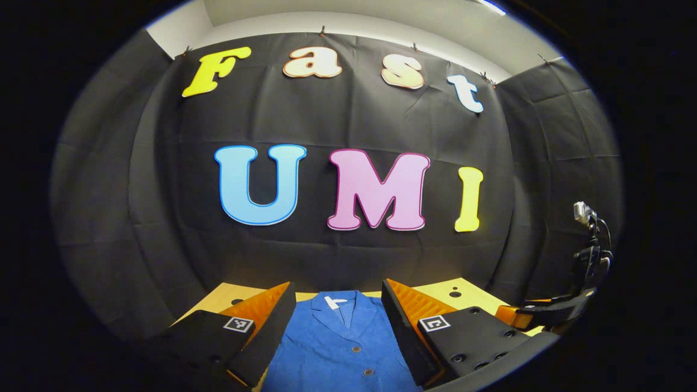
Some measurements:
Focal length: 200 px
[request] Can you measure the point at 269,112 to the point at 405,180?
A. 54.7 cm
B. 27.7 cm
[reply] A. 54.7 cm
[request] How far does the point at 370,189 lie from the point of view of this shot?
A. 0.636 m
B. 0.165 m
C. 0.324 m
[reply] A. 0.636 m
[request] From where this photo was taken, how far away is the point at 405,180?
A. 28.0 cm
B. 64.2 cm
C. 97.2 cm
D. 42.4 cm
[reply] B. 64.2 cm
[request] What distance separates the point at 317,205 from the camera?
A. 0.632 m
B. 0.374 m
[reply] A. 0.632 m
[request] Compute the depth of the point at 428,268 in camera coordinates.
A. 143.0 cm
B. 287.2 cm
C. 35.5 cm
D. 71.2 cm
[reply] D. 71.2 cm
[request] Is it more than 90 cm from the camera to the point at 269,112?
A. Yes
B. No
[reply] B. No
